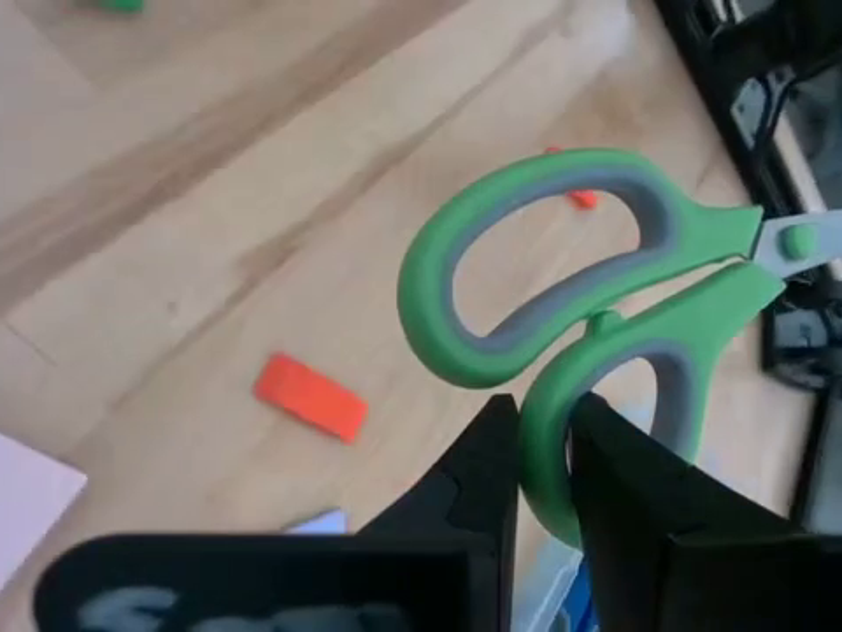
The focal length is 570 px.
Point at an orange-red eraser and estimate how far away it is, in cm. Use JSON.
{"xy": [292, 387], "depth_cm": 24.4}
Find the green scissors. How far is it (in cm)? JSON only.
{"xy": [677, 334], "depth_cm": 11.8}
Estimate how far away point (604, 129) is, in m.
0.438
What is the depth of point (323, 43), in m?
0.285
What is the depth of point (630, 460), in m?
0.076
